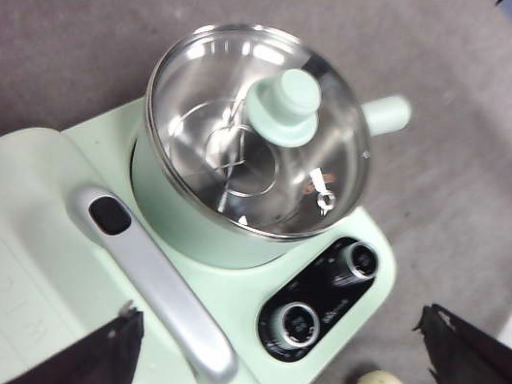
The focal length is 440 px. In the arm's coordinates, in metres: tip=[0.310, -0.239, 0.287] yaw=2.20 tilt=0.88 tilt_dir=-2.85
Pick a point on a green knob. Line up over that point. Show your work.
Green knob: at (289, 102)
Spot straight below the gripper: (184, 381)
Offset right in the image ≈ 0.029 m
Offset up in the image ≈ 0.141 m
Image right, in the arm's axes = (cos(yaw), sin(yaw)) = (cos(2.20), sin(2.20)) = (-0.589, 0.808)
Image up, in the arm's axes = (-sin(yaw), cos(yaw)) = (-0.808, -0.589)
Move = offset right * image right + offset up * image up = 0.029 * (-0.589, 0.808) + 0.141 * (-0.808, -0.589) = (-0.131, -0.060) m
Goal = tip + move = (0.310, -0.239) + (-0.131, -0.060) = (0.179, -0.299) m
Distance to move = sqrt((-0.131)^2 + (-0.060)^2) = 0.144 m
Lined up before moving (within 0.02 m)? 0.144 >= 0.02, so no
